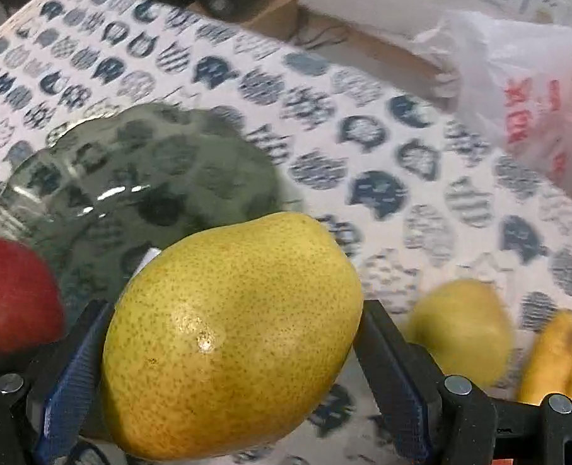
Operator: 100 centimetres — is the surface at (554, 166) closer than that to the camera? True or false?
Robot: true
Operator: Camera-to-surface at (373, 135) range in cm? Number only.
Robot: 28.9
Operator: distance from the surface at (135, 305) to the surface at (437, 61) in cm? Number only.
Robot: 71.3
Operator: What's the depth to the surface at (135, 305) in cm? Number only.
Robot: 8.8
